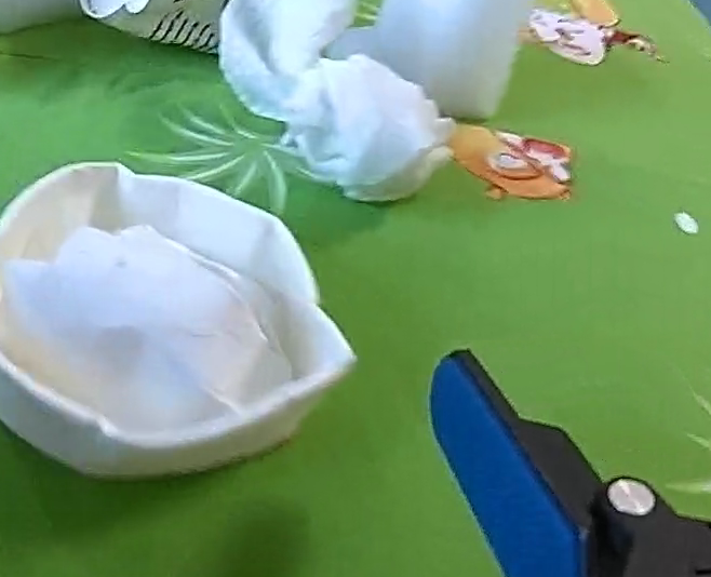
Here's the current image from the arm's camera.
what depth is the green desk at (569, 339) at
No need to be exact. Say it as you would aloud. nineteen centimetres
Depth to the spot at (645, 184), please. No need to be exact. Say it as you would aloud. twenty-five centimetres
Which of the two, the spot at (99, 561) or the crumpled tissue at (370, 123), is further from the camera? the crumpled tissue at (370, 123)
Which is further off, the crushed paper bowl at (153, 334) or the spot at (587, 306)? the spot at (587, 306)
